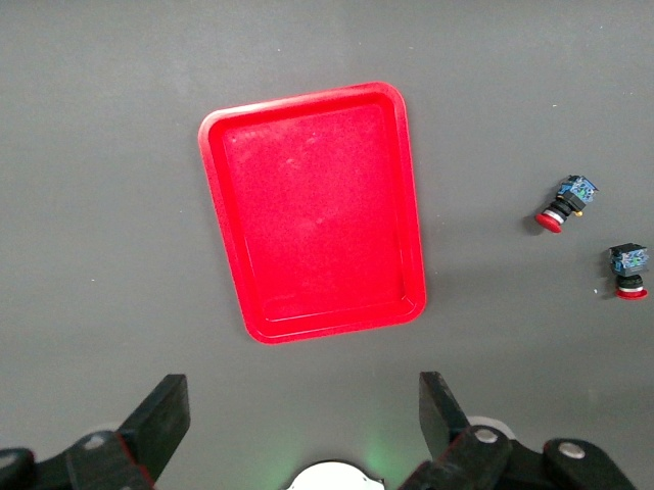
Q1. Which is closer: the spot at pixel x=126, y=360, the spot at pixel x=131, y=432? Tell me briefly.
A1. The spot at pixel x=131, y=432 is closest.

Q2. For this image, determine the depth of the spot at pixel x=468, y=360. Tell me briefly.
A2. It's 63 cm away.

Q3. Is the spot at pixel x=513, y=36 more distant from the camera than 30 cm? Write 1 for yes and 0 for no.
A3. 1

Q4. Could you check which is nearer to the camera, the spot at pixel x=601, y=468 or the spot at pixel x=571, y=132? Tell me briefly.
A4. The spot at pixel x=601, y=468, by the look of it.

Q5. How much distance lies between the spot at pixel x=513, y=36 and the spot at pixel x=131, y=432, point to point? Tell me briefly.
A5. That's roughly 58 cm.

Q6. What's the depth to the spot at pixel x=288, y=217? Tell me briefly.
A6. Its depth is about 56 cm.

Q7. Please compute the straight-line distance between the spot at pixel x=126, y=360 and the spot at pixel x=468, y=360. Tell me briefly.
A7. I'd say 54 cm.

